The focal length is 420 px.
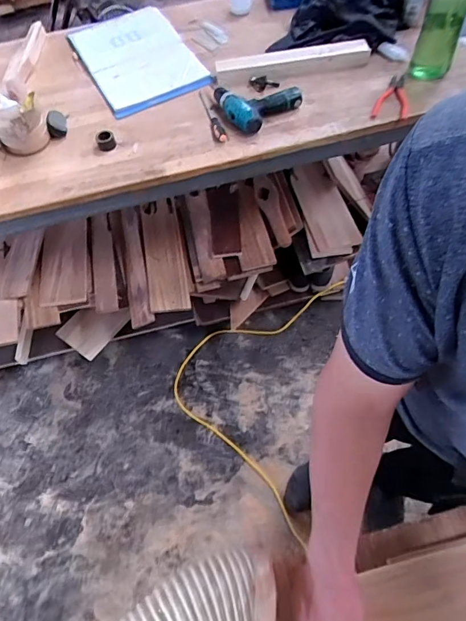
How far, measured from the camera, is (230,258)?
131.8 cm

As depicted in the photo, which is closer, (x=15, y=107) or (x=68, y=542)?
(x=15, y=107)

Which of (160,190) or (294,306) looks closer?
(160,190)

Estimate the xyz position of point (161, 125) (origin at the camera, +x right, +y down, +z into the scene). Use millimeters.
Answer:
(-188, -486, 1113)

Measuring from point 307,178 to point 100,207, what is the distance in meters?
0.715

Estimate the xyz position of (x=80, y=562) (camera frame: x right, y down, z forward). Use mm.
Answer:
(-467, 770, 1297)

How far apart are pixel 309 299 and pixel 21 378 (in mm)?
1132

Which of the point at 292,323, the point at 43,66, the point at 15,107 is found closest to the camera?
the point at 15,107

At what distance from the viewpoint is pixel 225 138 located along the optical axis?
3.486ft

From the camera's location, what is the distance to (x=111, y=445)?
148.1 centimetres

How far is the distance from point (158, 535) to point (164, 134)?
1189mm

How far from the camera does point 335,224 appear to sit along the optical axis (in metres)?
1.349

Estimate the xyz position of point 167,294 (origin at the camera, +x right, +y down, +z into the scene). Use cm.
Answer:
(-20.1, -4.8, 129.4)

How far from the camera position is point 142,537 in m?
1.327

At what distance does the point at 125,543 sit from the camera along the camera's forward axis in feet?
4.315

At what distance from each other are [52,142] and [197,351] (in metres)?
0.868

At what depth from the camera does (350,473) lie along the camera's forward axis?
47.0cm

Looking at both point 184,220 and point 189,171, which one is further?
point 184,220

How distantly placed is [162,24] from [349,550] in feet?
4.424

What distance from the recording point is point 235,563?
0.542 meters

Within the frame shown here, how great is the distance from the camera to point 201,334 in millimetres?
1655

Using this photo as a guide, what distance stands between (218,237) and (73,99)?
563 millimetres

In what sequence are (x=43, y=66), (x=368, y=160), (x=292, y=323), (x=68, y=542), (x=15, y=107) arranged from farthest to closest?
(x=368, y=160), (x=292, y=323), (x=68, y=542), (x=43, y=66), (x=15, y=107)
